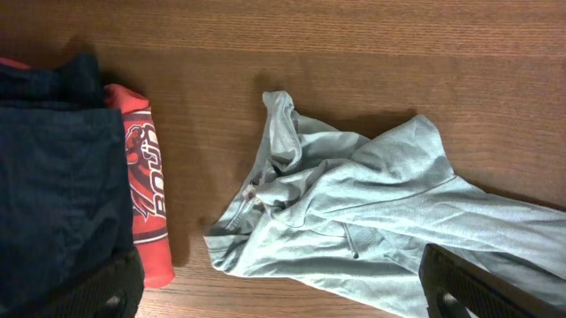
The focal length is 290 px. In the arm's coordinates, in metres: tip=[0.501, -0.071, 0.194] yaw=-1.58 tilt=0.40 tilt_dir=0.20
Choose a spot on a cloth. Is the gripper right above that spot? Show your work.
Cloth: pixel (125, 100)
Spot straight below the gripper: (298, 187)
Gap right in the image ≈ -0.163 m
Gap up in the image ≈ 0.076 m
Image right, in the arm's axes = (cos(yaw), sin(yaw)) = (cos(-1.58), sin(-1.58)) = (-0.009, -1.000)
Image up, in the arm's axes = (-sin(yaw), cos(yaw)) = (1.000, -0.009)
Move = gap right · image right + gap up · image up = -0.163 · (-0.009, -1.000) + 0.076 · (1.000, -0.009) = (0.077, 0.162) m
Goal = tip + move = (0.501, -0.071) + (0.077, 0.162) = (0.578, 0.091) m
Distance to move = √(0.077² + 0.162²) = 0.179 m
Lined up (within 0.02 m)? 0.179 ≥ 0.02, so no
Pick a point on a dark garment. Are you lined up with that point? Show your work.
Dark garment: pixel (65, 201)
Spot straight below the gripper: (298, 187)
Gap right in the image ≈ -0.196 m
Gap up in the image ≈ -0.015 m
Image right, in the arm's axes = (cos(yaw), sin(yaw)) = (cos(-1.58), sin(-1.58)) = (-0.009, -1.000)
Image up, in the arm's axes = (-sin(yaw), cos(yaw)) = (1.000, -0.009)
Move = gap right · image right + gap up · image up = -0.196 · (-0.009, -1.000) + (-0.015) · (1.000, -0.009) = (-0.013, 0.196) m
Goal = tip + move = (0.501, -0.071) + (-0.013, 0.196) = (0.488, 0.125) m
Distance to move = √((-0.013)² + 0.196²) = 0.196 m
Lined up (within 0.02 m)? 0.196 ≥ 0.02, so no
